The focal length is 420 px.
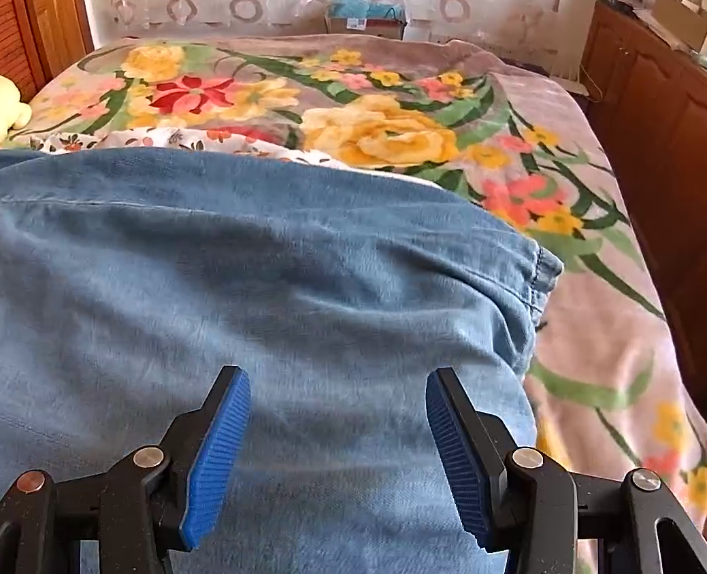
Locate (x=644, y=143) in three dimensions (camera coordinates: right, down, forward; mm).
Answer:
(948, -455, 1096)

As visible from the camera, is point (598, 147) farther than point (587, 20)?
No

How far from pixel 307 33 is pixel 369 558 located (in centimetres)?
188.1

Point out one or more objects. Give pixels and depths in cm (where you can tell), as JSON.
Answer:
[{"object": "pants", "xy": [137, 298]}, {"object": "flowered blanket", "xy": [375, 114], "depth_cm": 76.9}]

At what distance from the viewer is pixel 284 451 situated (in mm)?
132

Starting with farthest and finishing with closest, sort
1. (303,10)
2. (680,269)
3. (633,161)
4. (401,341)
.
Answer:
(303,10), (633,161), (680,269), (401,341)

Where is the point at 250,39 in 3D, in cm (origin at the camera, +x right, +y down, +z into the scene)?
(-28.1, -68.9, 102.6)

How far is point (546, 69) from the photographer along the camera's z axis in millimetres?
1514

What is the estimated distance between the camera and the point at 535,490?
0.226 ft

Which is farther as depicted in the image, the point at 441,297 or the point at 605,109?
the point at 605,109

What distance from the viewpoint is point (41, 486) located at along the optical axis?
6.2 cm

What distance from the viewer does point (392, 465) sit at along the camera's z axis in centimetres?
13.1

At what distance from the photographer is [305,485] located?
125mm

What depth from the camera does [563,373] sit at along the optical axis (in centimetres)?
38.7

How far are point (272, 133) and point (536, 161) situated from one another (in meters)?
0.481

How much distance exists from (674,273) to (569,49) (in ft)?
3.469

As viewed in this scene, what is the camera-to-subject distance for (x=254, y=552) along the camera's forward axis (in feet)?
0.361

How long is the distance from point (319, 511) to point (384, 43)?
43.98 inches
